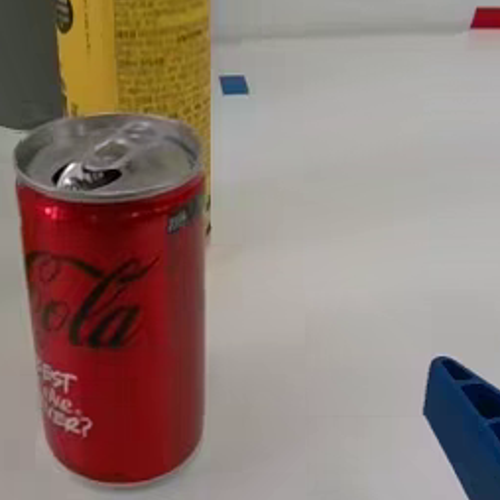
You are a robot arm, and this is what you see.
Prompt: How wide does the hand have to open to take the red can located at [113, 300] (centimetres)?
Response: roughly 4.9 centimetres

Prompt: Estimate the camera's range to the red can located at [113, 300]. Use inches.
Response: It's roughly 7.9 inches from the lens.

